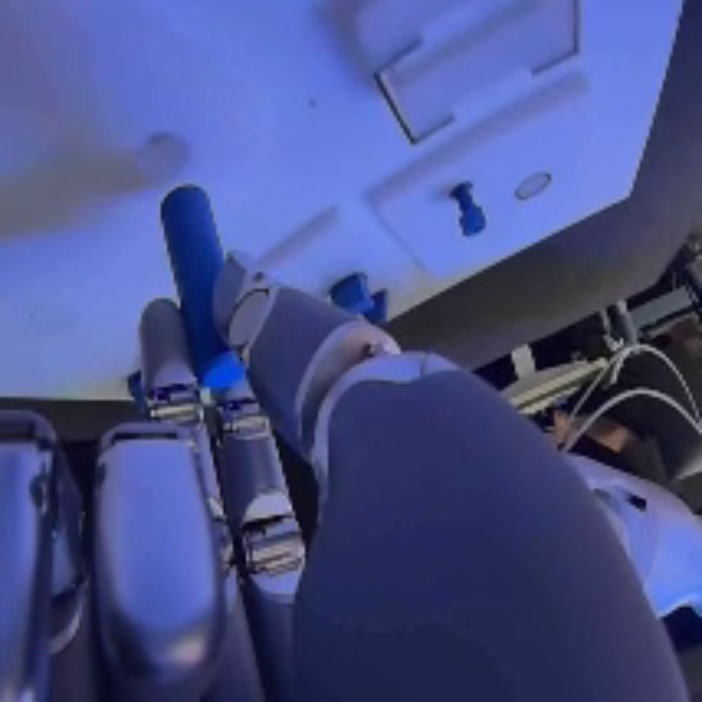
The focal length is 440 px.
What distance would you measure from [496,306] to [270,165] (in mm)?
334

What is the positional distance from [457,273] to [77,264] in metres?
0.26

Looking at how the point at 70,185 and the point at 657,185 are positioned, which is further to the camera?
the point at 657,185

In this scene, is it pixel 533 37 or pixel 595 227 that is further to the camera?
pixel 595 227

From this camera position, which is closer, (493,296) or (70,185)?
(70,185)

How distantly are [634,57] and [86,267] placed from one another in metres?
0.25

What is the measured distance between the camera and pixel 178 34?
4.32 inches

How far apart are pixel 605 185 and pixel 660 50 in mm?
114

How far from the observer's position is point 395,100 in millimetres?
138

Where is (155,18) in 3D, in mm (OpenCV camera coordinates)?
(-51, -74, 102)

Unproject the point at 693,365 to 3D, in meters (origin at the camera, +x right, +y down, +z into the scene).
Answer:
(1.229, -0.009, 1.316)

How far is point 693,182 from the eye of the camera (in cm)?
31.7

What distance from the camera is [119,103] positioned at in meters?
0.12

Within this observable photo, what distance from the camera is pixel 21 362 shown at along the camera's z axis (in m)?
0.20

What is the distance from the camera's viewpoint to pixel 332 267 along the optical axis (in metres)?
0.25

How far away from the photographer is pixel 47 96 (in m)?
0.10

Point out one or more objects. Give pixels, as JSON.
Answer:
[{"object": "slim blue peg", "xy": [188, 260]}]

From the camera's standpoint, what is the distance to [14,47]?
84 millimetres
